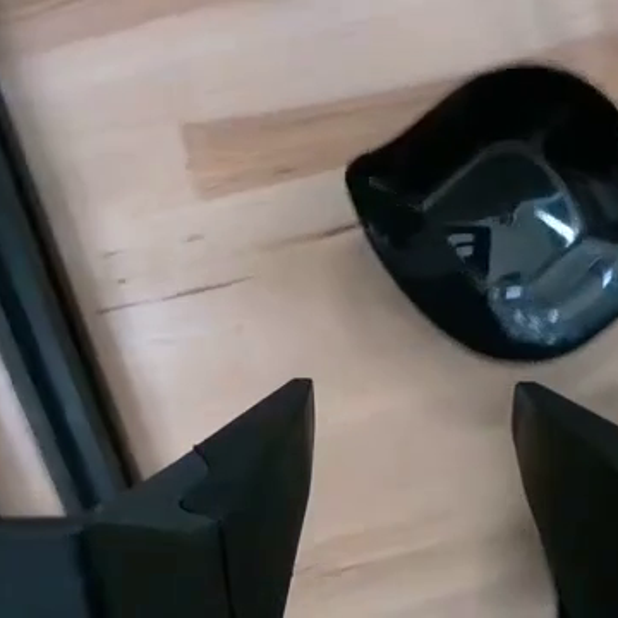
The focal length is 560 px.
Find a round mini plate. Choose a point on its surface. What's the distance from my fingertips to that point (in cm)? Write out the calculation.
Where the fingertips would meet: pixel (425, 411), depth ≈ 11.0 cm
Round mini plate: pixel (519, 210), depth ≈ 19.1 cm
Ahead = object depth − fingertip depth = 19.1 − 11.0 = 8.1 cm
Right of the fingertips ≈ 4.0 cm
Down from the fingertips ≈ -5.5 cm
Distance = √(ahead² + right² + down²) = √(8.1² + 4.0² + (-5.5)²) = 10.6 cm
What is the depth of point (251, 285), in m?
0.192
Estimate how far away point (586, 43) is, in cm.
18.2
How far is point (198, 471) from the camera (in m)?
0.066
